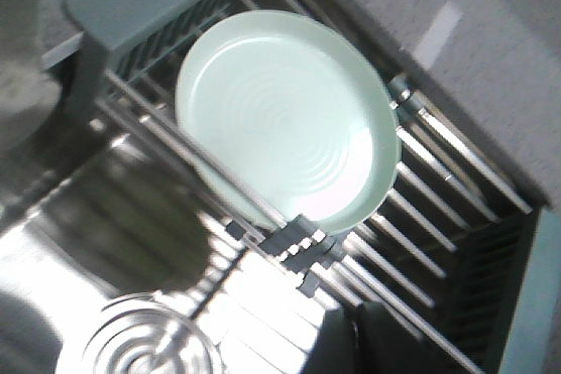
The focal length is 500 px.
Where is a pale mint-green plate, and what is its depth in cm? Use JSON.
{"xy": [285, 117], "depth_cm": 40.1}
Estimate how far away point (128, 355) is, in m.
0.418
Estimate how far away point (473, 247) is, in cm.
48.1
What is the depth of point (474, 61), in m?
0.470
